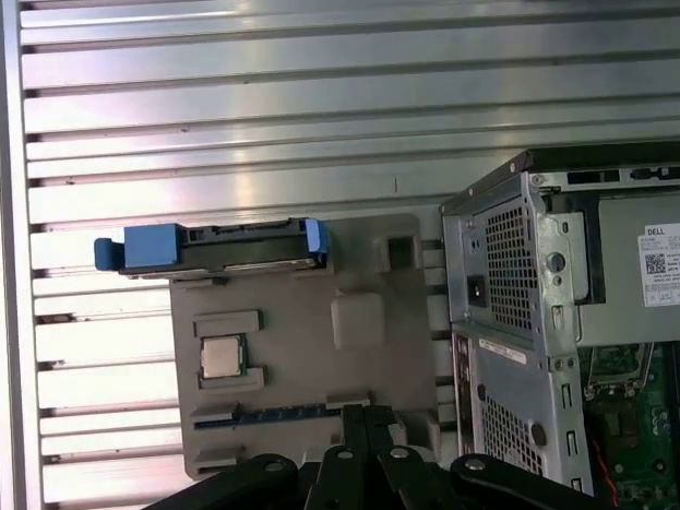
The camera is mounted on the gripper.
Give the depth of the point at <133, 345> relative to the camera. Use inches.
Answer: 14.6 inches
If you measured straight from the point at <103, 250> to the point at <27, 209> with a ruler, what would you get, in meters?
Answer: 0.229 meters
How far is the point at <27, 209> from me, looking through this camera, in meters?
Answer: 0.375 meters
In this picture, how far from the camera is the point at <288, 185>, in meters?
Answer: 0.380 meters
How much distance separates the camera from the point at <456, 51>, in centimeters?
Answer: 38.9 centimeters
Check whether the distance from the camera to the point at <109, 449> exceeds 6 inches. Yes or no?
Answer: Yes
